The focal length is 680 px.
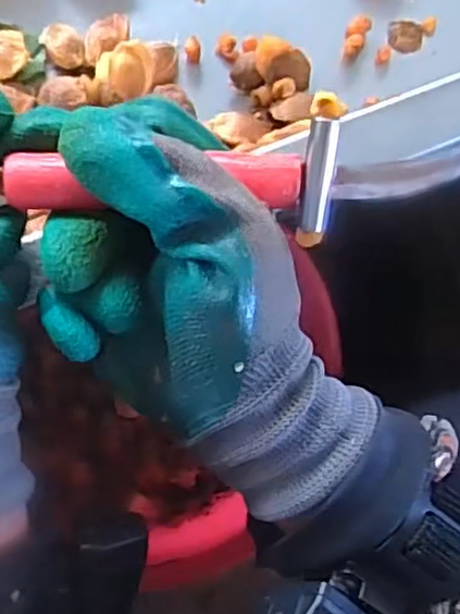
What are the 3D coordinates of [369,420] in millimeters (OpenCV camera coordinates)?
(50, 42, 239)

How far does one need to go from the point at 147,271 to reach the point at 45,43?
0.163m

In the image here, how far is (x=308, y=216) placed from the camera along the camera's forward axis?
23.8cm

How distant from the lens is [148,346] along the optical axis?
23.3 centimetres

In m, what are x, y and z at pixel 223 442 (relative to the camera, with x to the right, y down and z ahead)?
(-0.002, 0.049, 0.235)

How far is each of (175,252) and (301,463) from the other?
0.277 ft

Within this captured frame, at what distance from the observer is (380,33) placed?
14.72 inches

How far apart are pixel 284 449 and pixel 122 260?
84 millimetres

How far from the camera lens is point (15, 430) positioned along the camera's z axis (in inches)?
9.33

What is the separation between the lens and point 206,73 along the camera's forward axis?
36.8 centimetres

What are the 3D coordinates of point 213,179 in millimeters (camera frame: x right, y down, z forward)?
(-5, -36, 212)

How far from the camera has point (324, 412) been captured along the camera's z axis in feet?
0.766

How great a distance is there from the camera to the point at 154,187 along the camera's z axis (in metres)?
0.205

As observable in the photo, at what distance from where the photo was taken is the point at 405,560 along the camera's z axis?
0.242 meters

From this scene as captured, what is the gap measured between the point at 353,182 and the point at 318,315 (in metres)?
0.262

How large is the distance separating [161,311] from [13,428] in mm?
69

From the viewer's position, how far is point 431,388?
874 millimetres
